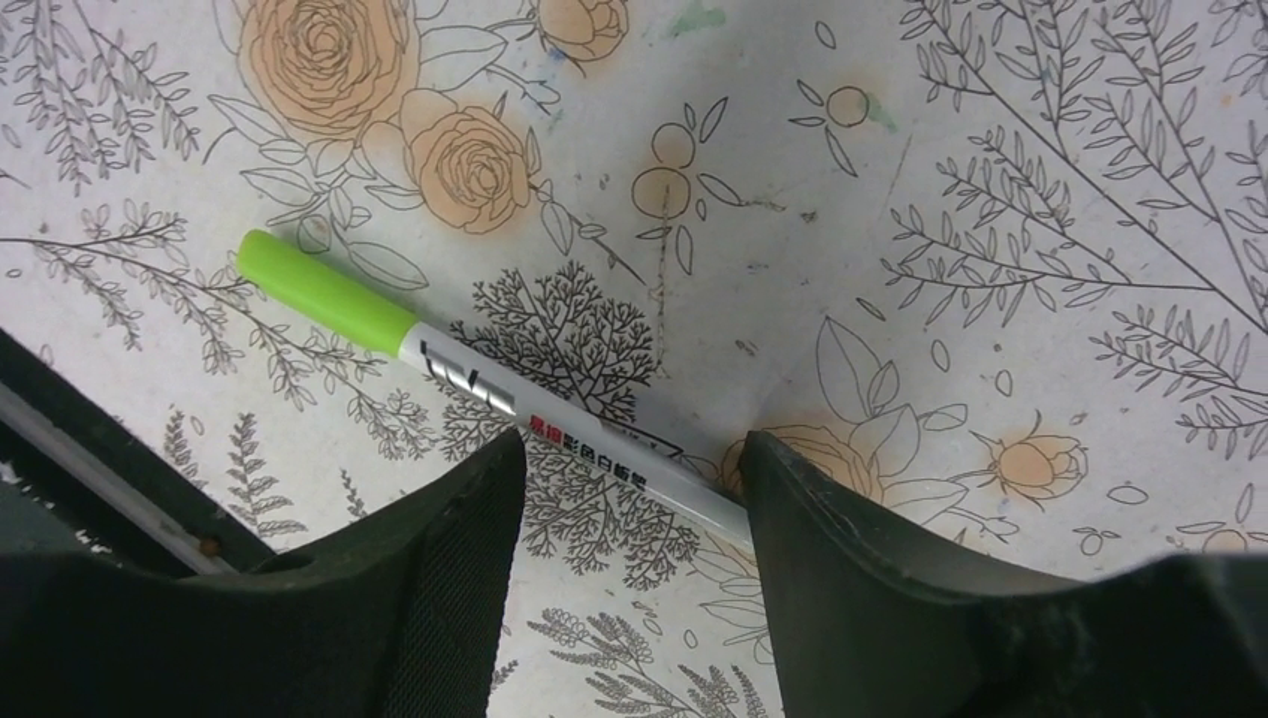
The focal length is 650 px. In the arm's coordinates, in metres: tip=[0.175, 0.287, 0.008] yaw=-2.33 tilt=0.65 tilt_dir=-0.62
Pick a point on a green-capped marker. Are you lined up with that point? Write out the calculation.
Green-capped marker: at (296, 280)
Spot straight below the gripper: (636, 445)
Gap right in the picture ≈ -0.075 m
Gap up in the picture ≈ 0.039 m
Picture right, in the arm's axes = (cos(yaw), sin(yaw)) = (cos(-2.33), sin(-2.33)) = (-0.688, -0.725)
Picture up, in the arm's axes = (-sin(yaw), cos(yaw)) = (0.725, -0.688)
Move = gap right * picture right + gap up * picture up = -0.075 * (-0.688, -0.725) + 0.039 * (0.725, -0.688) = (0.080, 0.028) m
New position = tip + move = (0.175, 0.287) + (0.080, 0.028) = (0.255, 0.315) m
Distance to move = sqrt(0.080^2 + 0.028^2) = 0.085 m
Lined up (within 0.02 m)? 0.085 >= 0.02, so no
